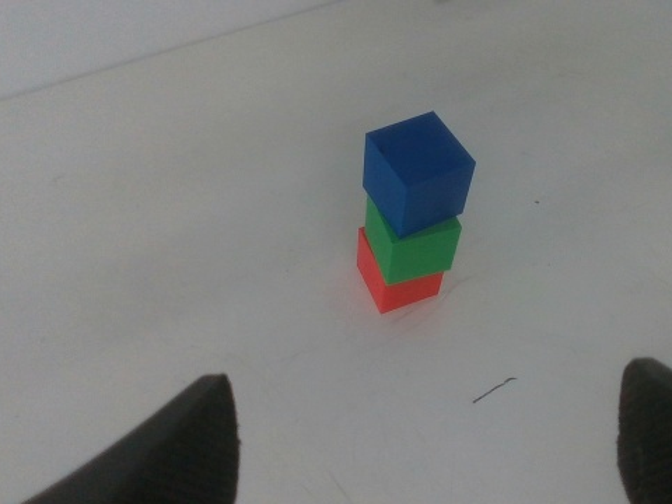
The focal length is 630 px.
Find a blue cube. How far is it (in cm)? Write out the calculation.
Position in the image: (417, 161)
Endpoints: (367, 192), (466, 152)
Size in the image = sqrt((466 - 367)^2 + (192 - 152)^2) = 107 px
Real size ≈ 7.1 cm
Distance from the camera = focal length * real size / size in the image = 630 * 7.1 / 107 = 41.8 cm
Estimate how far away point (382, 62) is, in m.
0.711
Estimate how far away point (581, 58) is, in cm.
73.3
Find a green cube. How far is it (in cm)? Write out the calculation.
Position in the image: (415, 256)
Endpoints: (368, 238), (453, 257)
Size in the image = sqrt((453 - 368)^2 + (257 - 238)^2) = 87 px
Real size ≈ 6.2 cm
Distance from the camera = focal length * real size / size in the image = 630 * 6.2 / 87 = 44.9 cm
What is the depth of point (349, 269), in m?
0.523
